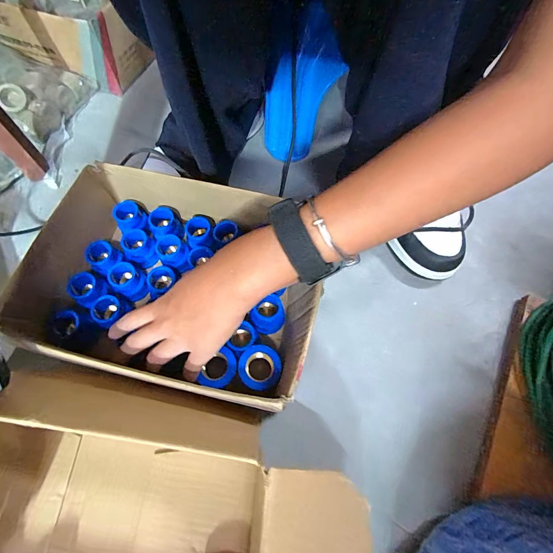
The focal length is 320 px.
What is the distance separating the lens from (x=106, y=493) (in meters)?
0.313

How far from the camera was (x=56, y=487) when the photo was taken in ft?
1.012

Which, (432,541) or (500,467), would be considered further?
(500,467)

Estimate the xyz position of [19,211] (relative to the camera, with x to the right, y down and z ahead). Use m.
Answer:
(-0.378, -0.097, 0.432)

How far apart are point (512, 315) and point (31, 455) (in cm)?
56.1

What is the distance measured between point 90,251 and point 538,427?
0.504 metres

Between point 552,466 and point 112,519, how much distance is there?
407mm

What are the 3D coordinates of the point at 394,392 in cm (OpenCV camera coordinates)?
(12.8, 12.6, 36.9)

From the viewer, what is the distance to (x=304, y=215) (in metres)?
0.222

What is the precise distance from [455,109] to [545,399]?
302 millimetres

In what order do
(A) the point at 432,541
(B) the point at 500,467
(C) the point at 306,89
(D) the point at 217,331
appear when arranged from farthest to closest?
(C) the point at 306,89, (B) the point at 500,467, (A) the point at 432,541, (D) the point at 217,331

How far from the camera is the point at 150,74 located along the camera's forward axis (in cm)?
56.0

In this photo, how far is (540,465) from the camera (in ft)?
1.042

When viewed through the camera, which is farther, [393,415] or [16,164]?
[16,164]

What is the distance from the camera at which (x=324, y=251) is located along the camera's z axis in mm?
221

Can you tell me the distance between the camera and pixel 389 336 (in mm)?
392

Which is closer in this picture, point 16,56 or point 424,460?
point 424,460

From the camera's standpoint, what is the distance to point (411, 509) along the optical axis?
32.1 centimetres

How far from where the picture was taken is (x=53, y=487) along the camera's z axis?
0.308 metres

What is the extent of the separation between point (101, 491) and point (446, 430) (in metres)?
0.355

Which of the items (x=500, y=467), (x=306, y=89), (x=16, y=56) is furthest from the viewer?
(x=16, y=56)

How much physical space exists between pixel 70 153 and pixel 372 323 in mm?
530

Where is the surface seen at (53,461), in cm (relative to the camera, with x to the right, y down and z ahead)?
(-22.7, 18.6, 31.7)
